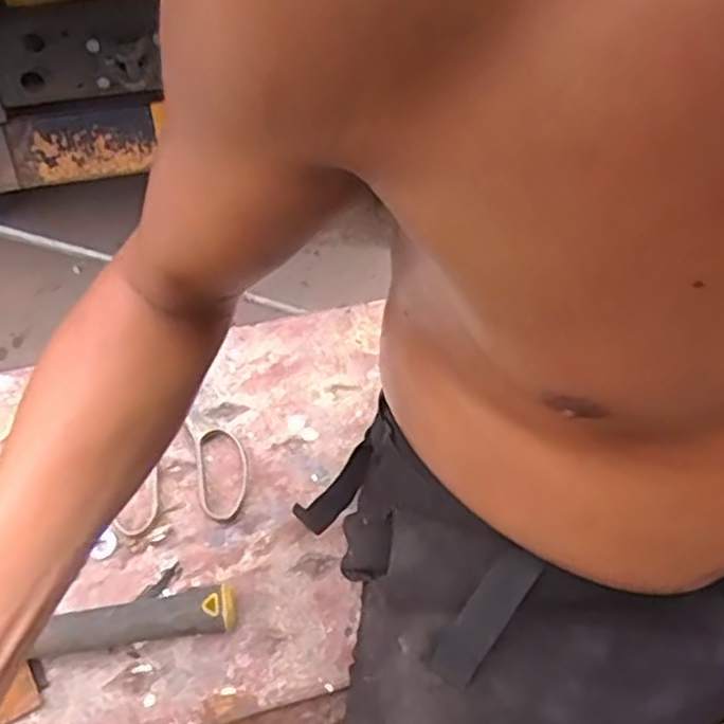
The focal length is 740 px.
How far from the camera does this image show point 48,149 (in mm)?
2007

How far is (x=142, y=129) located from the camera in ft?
6.71

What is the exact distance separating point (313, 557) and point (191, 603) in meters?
0.10

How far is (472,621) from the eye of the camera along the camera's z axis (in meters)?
0.43

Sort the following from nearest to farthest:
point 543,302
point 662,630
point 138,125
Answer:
1. point 543,302
2. point 662,630
3. point 138,125

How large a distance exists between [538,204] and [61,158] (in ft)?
6.80

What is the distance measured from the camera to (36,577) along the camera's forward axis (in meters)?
0.34

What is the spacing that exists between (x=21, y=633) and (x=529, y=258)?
0.28 metres

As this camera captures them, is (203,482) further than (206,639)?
Yes

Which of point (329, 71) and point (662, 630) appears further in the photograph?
point (662, 630)

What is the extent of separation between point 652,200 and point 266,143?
118 millimetres

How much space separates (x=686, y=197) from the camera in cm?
19.7

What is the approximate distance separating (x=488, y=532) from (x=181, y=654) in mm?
263

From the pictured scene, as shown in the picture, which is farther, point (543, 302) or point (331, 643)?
point (331, 643)

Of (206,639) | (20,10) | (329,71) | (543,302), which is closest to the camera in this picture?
(329,71)

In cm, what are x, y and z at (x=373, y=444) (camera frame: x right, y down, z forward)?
(0.8, 5.8, 52.8)

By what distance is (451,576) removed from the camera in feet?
1.42

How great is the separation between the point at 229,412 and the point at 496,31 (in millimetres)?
530

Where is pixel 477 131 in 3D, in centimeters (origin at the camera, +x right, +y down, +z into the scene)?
(3.2, -6.3, 20.2)

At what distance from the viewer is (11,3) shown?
5.574 ft

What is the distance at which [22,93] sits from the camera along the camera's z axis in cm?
187.8

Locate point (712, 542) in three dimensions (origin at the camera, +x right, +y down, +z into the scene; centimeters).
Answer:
(16.7, 8.6, 35.3)

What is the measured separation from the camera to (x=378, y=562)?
47.7 centimetres
